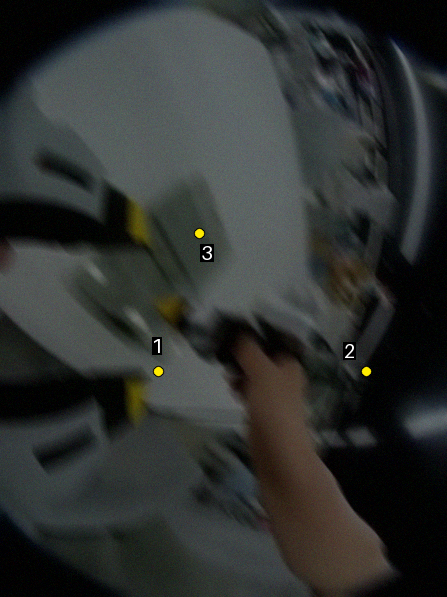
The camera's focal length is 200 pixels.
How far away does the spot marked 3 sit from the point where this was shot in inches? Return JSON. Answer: {"result_in": 11.9}
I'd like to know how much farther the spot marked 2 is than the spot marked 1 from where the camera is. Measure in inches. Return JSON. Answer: {"result_in": 133.8}
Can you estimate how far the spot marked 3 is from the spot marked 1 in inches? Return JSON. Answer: {"result_in": 9.6}
